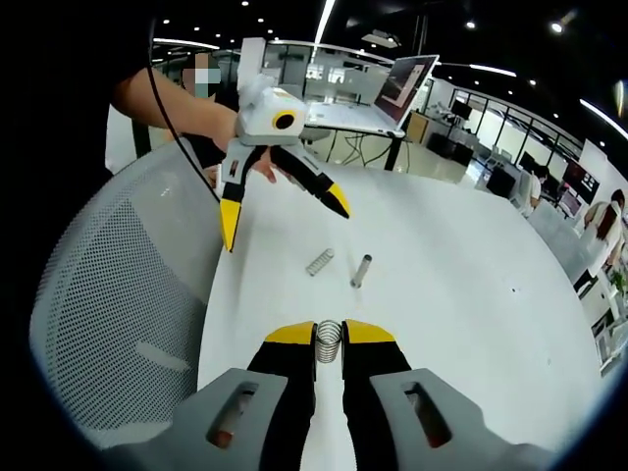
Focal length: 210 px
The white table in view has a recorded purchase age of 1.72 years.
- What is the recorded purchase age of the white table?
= The recorded purchase age of the white table is 1.72 years.
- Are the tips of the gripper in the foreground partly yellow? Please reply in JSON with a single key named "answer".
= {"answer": "yes"}
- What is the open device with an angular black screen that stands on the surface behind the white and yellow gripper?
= It is a laptop computer.
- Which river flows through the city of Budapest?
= The Danube flows through Budapest.
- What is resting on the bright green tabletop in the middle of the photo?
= The tabletop is white, not green; a coil and a small cylindrical item rest on it.
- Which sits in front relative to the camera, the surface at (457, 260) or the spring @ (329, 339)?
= spring @ (329, 339)
